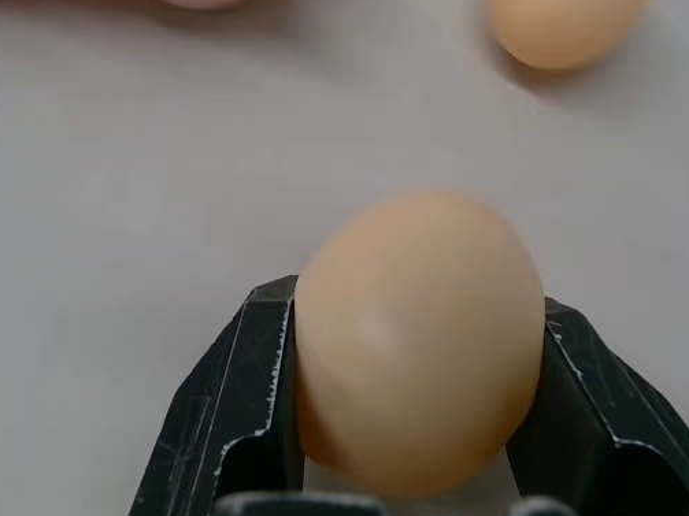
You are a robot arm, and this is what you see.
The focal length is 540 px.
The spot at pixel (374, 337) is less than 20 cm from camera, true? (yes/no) Yes
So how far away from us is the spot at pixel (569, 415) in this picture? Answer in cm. Approximately 6.5 cm
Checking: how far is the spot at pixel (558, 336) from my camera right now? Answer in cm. Approximately 7.3 cm
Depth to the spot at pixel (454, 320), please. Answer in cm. Approximately 6.7 cm
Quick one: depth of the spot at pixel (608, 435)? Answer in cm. Approximately 6.0 cm
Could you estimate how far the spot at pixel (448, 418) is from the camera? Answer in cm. Approximately 6.7 cm
